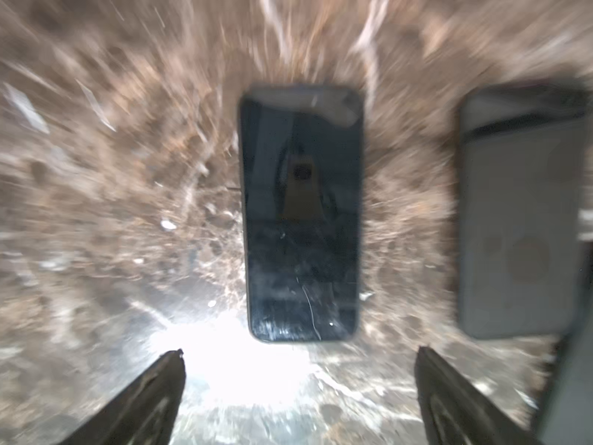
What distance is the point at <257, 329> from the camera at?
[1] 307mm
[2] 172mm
2
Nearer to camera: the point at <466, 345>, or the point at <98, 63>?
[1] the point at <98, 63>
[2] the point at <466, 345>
1
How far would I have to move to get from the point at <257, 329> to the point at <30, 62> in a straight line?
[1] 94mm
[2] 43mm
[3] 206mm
3
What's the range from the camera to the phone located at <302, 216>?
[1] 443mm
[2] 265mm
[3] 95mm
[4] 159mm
4
